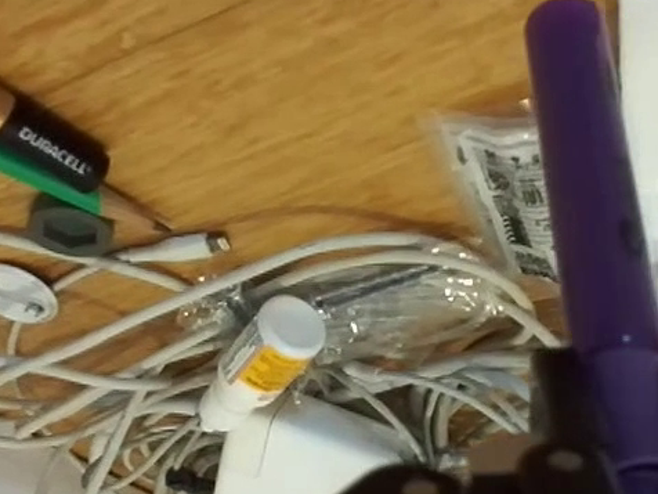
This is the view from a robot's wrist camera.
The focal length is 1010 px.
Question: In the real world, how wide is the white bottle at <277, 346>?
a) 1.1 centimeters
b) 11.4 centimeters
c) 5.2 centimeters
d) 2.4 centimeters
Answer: d)

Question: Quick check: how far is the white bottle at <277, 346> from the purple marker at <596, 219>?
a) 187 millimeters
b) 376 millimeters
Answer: a)

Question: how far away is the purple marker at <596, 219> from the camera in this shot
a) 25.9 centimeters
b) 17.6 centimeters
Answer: b)

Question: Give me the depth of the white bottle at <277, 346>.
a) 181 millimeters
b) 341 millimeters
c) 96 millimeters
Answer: b)

